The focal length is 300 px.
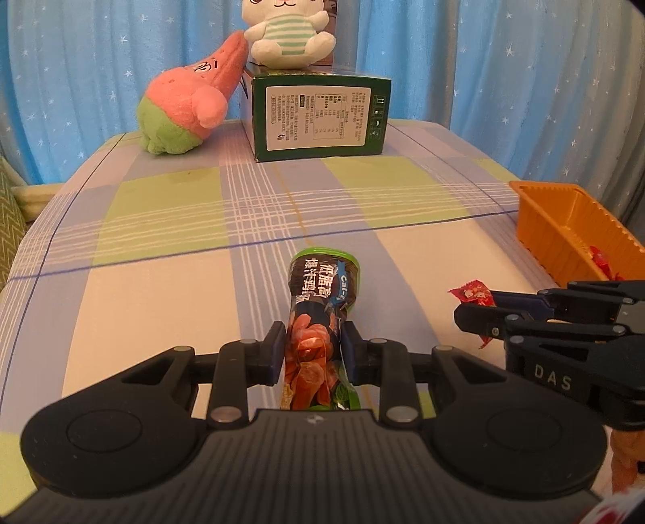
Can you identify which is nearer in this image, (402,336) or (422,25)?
(402,336)

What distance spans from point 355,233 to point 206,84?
32.8 cm

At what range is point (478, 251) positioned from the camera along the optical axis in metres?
0.294

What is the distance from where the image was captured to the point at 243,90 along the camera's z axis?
43.6 cm

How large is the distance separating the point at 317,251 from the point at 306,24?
342 millimetres

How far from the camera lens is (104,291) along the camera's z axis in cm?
21.8

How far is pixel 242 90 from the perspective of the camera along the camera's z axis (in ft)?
1.484

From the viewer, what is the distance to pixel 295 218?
0.311 metres

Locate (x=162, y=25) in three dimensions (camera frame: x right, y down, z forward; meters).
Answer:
(-0.369, -0.557, 0.499)

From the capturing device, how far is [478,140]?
29.72 inches

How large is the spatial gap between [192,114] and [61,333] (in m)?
0.331

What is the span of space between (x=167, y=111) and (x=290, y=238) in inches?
11.05

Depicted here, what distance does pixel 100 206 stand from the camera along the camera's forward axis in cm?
30.8

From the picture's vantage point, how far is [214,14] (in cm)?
53.1

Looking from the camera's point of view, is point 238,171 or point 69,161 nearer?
point 238,171

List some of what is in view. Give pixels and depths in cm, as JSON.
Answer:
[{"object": "checked cloth", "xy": [161, 298], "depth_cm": 22.1}]

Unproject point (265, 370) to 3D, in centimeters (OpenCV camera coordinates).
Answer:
(-1.6, 3.9, 9.6)

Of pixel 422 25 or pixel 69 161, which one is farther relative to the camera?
pixel 69 161
